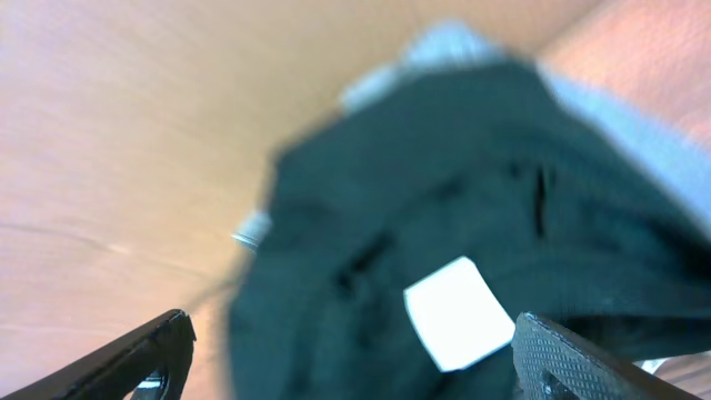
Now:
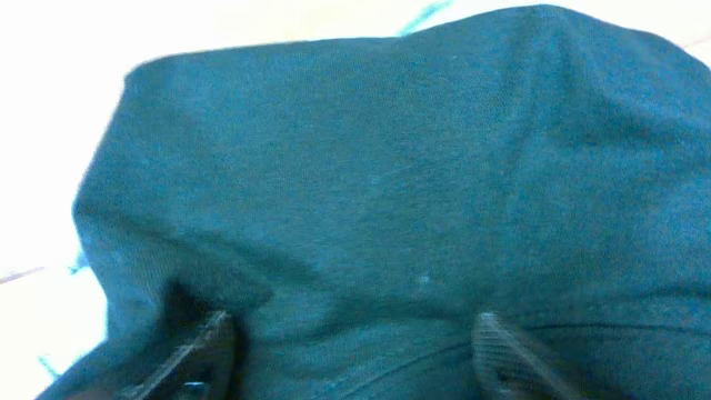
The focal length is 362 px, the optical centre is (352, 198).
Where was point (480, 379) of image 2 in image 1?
on the gripper
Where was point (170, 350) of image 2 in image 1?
on the gripper
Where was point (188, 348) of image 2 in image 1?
on the gripper
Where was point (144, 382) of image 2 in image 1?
on the gripper
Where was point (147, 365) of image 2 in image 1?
on the gripper
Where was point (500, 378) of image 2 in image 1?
on the gripper
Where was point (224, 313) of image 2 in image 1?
on the gripper
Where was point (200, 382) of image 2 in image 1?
on the gripper
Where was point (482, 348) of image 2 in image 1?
on the gripper
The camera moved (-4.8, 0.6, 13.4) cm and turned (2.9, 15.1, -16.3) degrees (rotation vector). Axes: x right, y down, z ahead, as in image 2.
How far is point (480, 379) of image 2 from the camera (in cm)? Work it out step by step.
In image 1: it moves with the camera, so can't triangulate
Estimated depth ≈ 8.9 cm
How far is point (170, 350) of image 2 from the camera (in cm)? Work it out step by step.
In image 1: it moves with the camera, so can't triangulate
Estimated depth ≈ 6.9 cm
